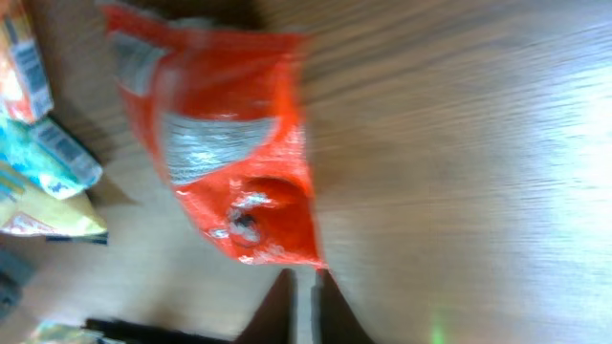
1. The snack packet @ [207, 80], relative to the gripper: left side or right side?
Left
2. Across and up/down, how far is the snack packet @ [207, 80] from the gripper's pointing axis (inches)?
1.5 in to the left; 2.1 in up
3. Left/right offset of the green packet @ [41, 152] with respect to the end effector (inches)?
6.9 in to the left
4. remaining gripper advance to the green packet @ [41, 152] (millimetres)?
119 mm
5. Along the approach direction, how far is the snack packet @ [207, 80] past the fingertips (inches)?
2.1 in
